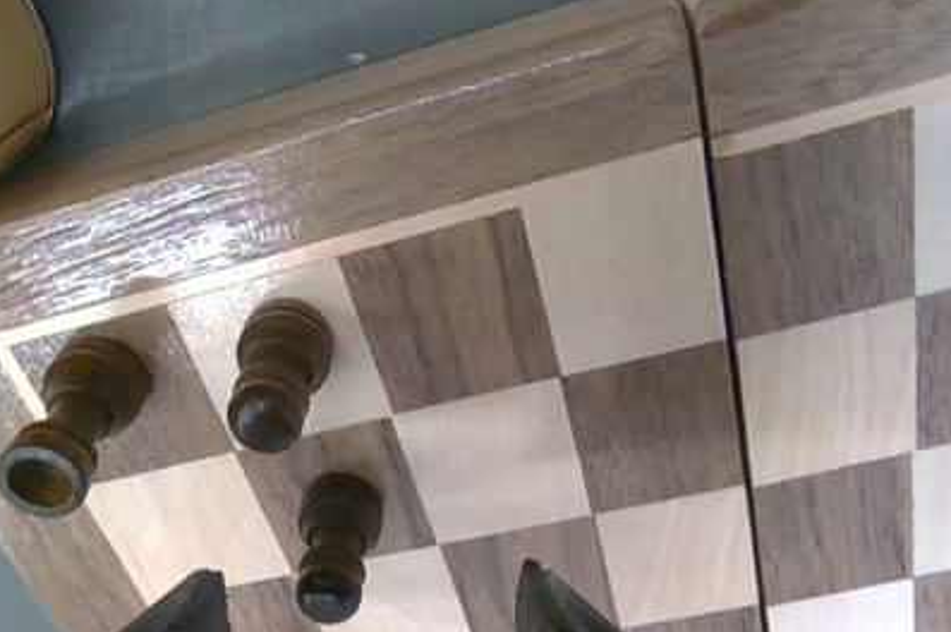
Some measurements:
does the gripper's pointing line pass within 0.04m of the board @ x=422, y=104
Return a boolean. false
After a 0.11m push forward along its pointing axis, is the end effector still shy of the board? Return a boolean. false
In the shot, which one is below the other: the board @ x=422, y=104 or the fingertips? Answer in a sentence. The fingertips appear below the board @ x=422, y=104 in the shot.
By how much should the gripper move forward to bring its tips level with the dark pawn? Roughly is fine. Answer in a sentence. Along the tool axis, the dark pawn sits beyond the tool tip by 0.01m.
